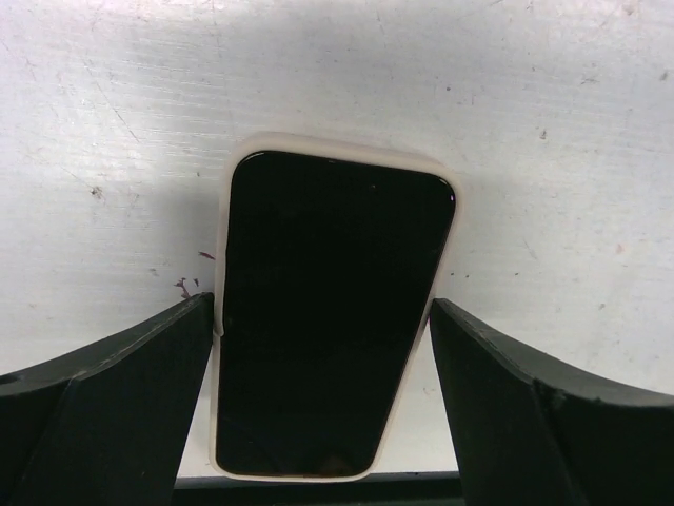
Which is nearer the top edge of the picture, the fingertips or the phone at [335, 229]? The phone at [335, 229].
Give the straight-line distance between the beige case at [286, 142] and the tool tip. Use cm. 5.8 centimeters.
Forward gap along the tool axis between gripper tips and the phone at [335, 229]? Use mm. 9 millimeters.
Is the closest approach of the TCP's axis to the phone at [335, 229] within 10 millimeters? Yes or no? No.
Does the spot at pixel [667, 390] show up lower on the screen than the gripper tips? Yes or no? Yes.
